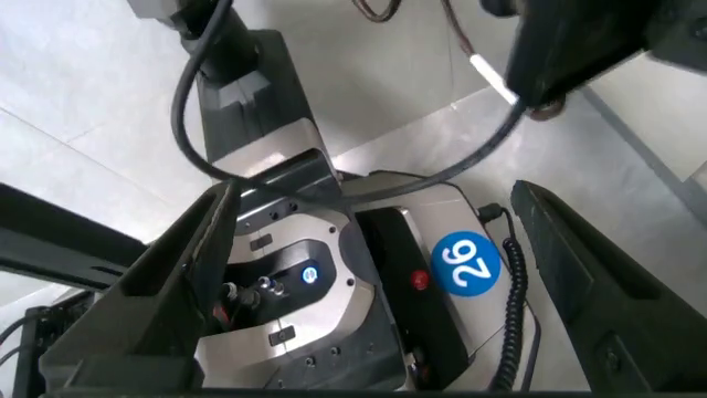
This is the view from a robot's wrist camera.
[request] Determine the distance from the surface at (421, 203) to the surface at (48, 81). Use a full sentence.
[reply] The Euclidean distance from the surface at (421, 203) to the surface at (48, 81) measures 672 millimeters.
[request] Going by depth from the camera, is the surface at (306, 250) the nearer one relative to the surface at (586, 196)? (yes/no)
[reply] yes
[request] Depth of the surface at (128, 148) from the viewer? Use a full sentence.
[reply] The distance between the camera and the surface at (128, 148) comes out to 787 millimeters.
